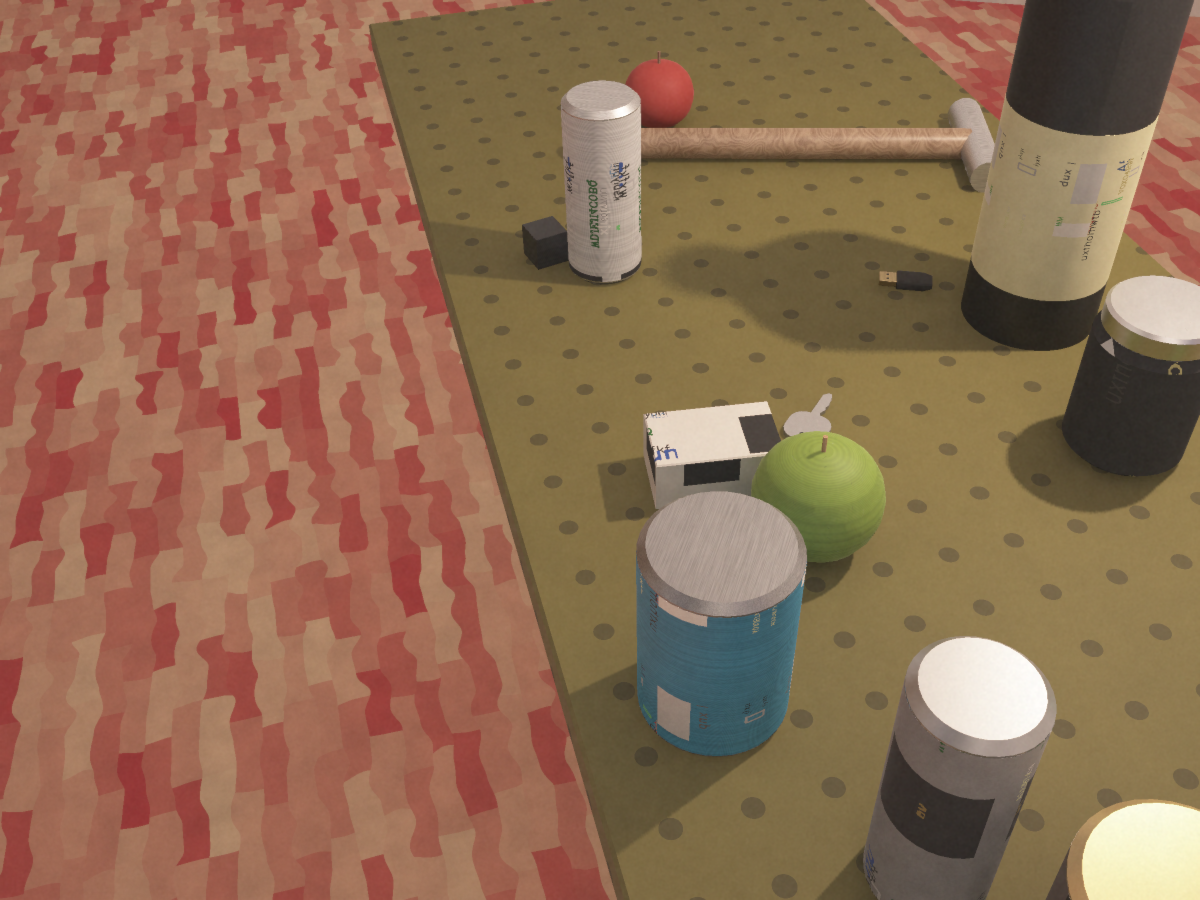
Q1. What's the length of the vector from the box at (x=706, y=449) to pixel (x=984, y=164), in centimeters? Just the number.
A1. 41

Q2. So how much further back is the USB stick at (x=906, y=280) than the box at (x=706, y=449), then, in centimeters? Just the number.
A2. 17

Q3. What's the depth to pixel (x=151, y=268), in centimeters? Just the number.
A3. 239

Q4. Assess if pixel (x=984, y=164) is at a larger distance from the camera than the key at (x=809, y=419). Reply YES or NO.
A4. YES

